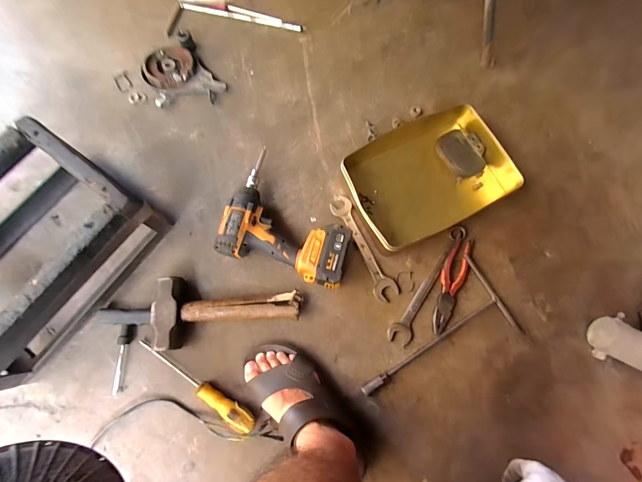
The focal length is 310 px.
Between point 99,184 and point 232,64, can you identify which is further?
point 232,64

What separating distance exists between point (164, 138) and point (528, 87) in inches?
32.45

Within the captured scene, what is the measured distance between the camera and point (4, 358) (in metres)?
0.448

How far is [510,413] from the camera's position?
55.5 centimetres

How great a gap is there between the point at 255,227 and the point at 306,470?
413 millimetres

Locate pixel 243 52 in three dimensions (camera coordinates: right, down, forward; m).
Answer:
(-0.185, -0.452, 0.751)

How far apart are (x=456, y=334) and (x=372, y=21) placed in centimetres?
75.7

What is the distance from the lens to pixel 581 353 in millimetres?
586

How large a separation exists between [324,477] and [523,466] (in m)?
0.446

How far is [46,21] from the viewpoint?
78.4 cm

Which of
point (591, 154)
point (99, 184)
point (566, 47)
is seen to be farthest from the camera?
point (566, 47)

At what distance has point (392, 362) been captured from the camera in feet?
1.860

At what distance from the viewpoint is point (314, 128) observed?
2.272 feet

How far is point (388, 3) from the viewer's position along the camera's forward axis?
31.28 inches

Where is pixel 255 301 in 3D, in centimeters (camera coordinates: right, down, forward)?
(-11.8, 10.8, 56.4)

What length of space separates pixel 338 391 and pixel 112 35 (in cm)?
95.4

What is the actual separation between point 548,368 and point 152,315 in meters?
0.713

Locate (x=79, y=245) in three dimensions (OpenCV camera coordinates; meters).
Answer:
(-0.349, 0.006, 0.454)

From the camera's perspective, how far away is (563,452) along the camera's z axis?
542mm

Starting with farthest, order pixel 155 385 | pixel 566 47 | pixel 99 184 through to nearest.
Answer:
pixel 566 47 > pixel 155 385 > pixel 99 184

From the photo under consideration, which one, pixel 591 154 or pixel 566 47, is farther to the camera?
pixel 566 47

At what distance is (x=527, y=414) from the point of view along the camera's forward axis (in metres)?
0.556
